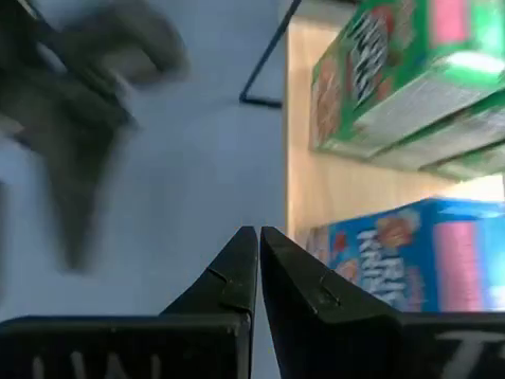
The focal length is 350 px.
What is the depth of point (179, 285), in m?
0.355
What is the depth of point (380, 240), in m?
0.154
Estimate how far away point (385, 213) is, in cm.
15.3
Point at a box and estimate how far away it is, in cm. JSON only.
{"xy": [414, 61], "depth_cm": 15.3}
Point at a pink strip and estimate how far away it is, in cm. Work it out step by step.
Pixel: (453, 234)
Edges: (436, 269), (477, 265)
Span in pixels = sqrt((477 - 436)^2 + (269 - 265)^2) = 41 px
Real span: about 1.5 cm
Depth = focal length * real span / span in pixels = 350 * 1.5 / 41 = 12.8 cm
